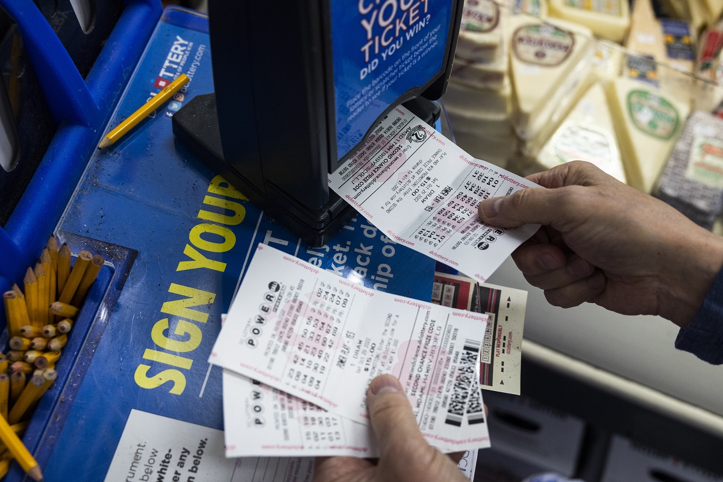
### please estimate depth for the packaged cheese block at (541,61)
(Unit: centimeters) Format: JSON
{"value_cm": 88.4}

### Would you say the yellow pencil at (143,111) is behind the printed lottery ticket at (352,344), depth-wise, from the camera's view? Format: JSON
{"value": true}

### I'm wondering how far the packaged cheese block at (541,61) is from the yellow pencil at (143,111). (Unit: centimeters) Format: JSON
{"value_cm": 42.9}

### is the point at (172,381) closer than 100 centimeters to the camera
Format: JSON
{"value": true}

